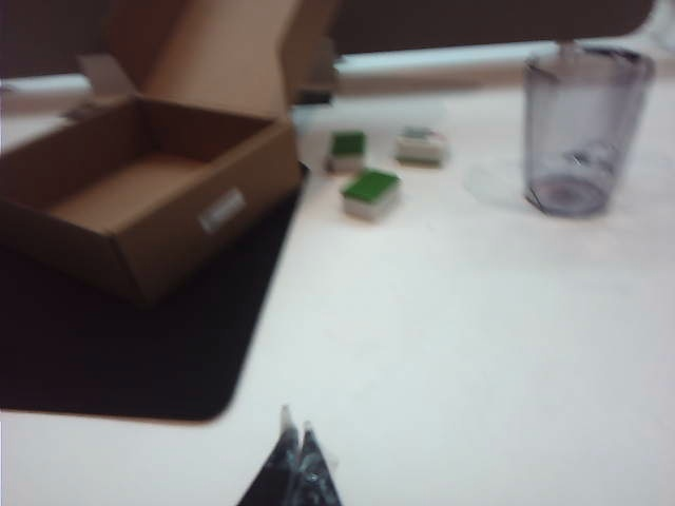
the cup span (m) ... 0.124
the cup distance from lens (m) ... 0.320
